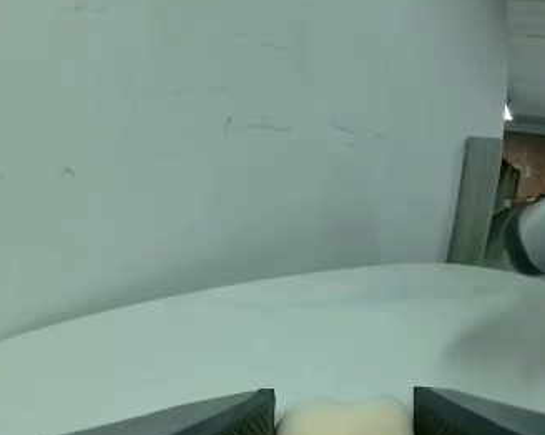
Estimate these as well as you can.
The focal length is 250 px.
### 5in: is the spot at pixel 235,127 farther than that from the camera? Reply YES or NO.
YES

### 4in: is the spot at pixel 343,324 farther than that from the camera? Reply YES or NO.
YES

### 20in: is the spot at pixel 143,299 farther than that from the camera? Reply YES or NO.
NO

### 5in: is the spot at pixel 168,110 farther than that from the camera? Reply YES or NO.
YES

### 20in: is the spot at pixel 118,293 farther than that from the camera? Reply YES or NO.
NO

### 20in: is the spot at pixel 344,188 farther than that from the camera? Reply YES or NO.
NO

